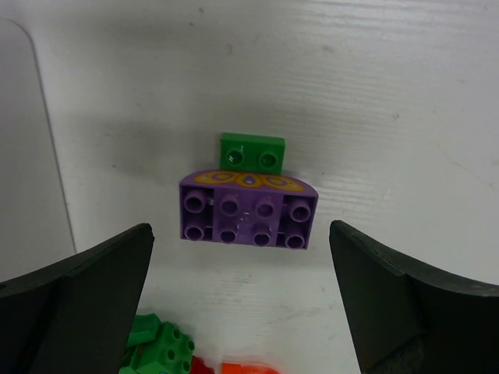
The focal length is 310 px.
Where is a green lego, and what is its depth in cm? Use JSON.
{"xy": [255, 153], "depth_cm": 15.0}
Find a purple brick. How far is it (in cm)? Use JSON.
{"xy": [228, 206], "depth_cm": 14.2}
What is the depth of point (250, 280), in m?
0.21
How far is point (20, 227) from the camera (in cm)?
14.3
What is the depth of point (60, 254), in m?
0.18
